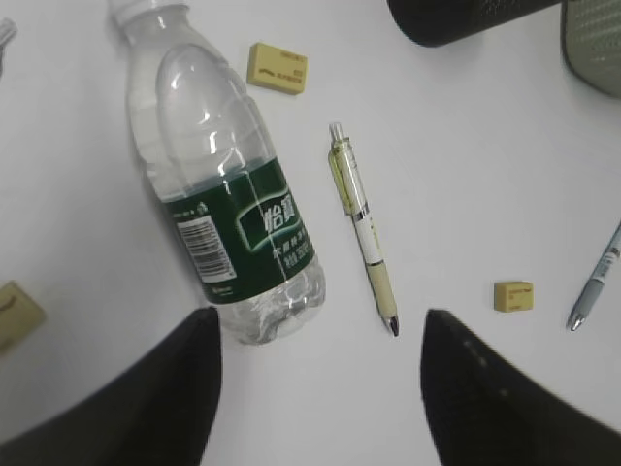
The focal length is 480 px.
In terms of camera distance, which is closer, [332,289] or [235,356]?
[235,356]

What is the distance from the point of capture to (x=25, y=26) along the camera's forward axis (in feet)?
0.697

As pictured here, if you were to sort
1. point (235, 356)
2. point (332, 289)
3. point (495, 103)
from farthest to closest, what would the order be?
point (495, 103) > point (332, 289) > point (235, 356)

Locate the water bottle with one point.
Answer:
(218, 199)

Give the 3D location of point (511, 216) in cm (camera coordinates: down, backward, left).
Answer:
(0.1, -38.6, -16.2)

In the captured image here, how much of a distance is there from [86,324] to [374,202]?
181 mm

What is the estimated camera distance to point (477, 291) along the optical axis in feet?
1.205

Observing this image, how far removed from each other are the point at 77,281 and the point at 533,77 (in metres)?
0.369

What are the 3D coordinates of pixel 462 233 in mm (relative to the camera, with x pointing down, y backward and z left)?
(14, -357, -113)

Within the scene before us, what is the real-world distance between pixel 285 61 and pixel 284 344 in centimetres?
16.2

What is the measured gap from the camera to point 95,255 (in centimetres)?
22.9

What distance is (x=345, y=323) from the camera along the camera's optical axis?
0.305 meters

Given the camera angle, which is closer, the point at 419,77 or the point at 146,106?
the point at 146,106

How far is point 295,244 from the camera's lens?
222 mm

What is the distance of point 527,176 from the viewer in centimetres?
39.5

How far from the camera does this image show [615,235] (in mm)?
460

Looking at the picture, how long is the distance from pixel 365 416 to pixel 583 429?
0.265m

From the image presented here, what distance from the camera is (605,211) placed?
45.6 cm
